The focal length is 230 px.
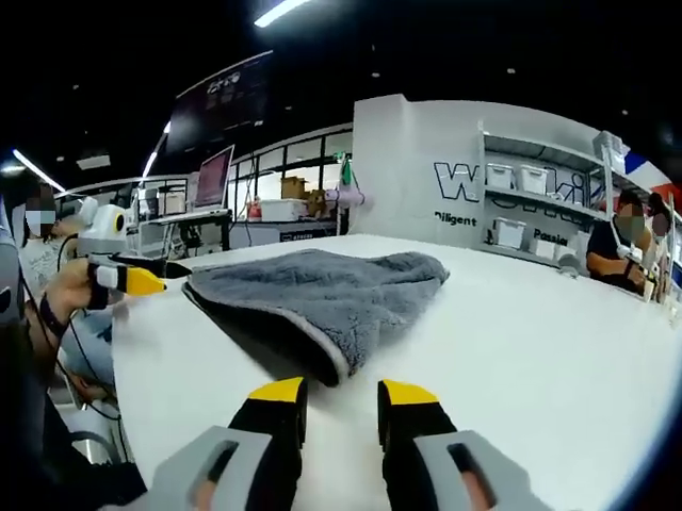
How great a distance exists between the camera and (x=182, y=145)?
653 mm

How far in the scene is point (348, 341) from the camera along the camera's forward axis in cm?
13.3

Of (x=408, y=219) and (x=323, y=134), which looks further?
(x=323, y=134)

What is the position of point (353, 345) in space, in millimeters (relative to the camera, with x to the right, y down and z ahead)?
(6, 44, 133)

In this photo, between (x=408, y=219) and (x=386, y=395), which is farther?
(x=408, y=219)

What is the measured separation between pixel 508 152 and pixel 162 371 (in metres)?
3.27

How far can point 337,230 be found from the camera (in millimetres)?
2885

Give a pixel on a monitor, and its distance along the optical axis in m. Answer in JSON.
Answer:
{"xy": [213, 177], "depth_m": 0.731}

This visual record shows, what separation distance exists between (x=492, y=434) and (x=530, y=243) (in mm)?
2868

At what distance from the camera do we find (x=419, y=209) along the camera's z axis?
9.334ft

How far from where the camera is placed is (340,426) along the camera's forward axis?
0.11m

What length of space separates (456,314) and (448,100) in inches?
137.14

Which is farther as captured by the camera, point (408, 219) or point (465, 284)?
point (408, 219)

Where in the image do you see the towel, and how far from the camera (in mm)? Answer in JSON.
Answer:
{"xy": [321, 287], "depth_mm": 301}

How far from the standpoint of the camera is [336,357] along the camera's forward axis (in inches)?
4.89

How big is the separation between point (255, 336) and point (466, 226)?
9.875 feet

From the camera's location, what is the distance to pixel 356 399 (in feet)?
0.42

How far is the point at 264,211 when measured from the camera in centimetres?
227.9

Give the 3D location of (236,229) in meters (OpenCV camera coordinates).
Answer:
(-1.301, -0.540, 2.443)
